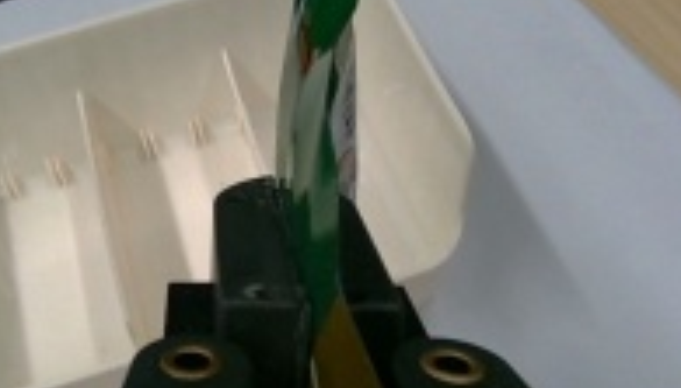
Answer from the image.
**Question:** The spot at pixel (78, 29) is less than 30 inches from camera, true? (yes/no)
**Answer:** Yes.

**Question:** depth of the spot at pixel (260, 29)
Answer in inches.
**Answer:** 13.9 inches.

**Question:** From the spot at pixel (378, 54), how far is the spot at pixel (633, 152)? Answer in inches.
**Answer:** 5.4 inches.

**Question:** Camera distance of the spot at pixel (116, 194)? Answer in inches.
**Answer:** 13.5 inches.

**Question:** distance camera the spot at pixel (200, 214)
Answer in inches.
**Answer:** 14.6 inches.

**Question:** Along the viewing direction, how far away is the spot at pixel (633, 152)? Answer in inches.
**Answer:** 15.5 inches.

